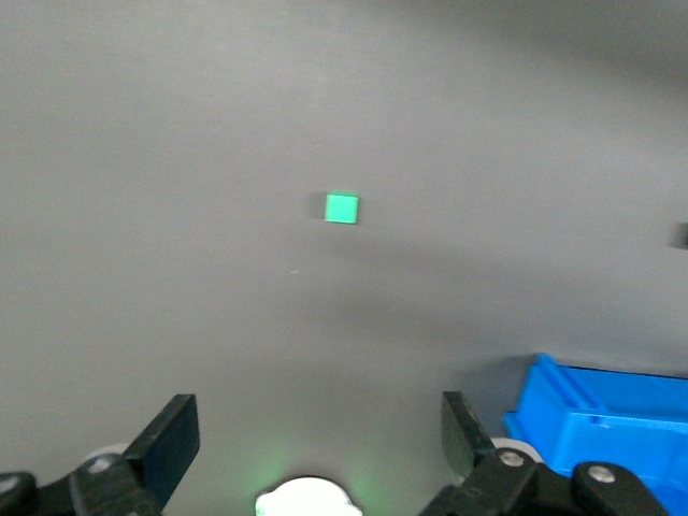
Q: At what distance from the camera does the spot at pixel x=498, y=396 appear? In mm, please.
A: The depth at the spot at pixel x=498, y=396 is 651 millimetres.
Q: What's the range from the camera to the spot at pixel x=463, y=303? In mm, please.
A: The distance from the camera to the spot at pixel x=463, y=303 comes out to 600 millimetres.
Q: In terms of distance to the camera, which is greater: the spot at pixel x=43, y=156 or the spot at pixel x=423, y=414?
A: Ranking the spot at pixel x=43, y=156 and the spot at pixel x=423, y=414 by depth, the farther comes out as the spot at pixel x=423, y=414.
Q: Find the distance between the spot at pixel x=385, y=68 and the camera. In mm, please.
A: The range from the camera to the spot at pixel x=385, y=68 is 500 millimetres.
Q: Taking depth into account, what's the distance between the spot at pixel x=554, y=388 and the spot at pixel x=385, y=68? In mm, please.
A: The real-world distance between the spot at pixel x=554, y=388 and the spot at pixel x=385, y=68 is approximately 478 millimetres.
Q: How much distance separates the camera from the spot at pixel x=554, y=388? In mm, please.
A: Along the camera's viewing axis, the spot at pixel x=554, y=388 is 570 millimetres out.
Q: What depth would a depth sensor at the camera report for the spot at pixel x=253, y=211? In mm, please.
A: The camera sees the spot at pixel x=253, y=211 at a depth of 549 millimetres.
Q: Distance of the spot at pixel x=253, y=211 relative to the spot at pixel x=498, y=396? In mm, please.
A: The distance separating the spot at pixel x=498, y=396 and the spot at pixel x=253, y=211 is roughly 467 millimetres.
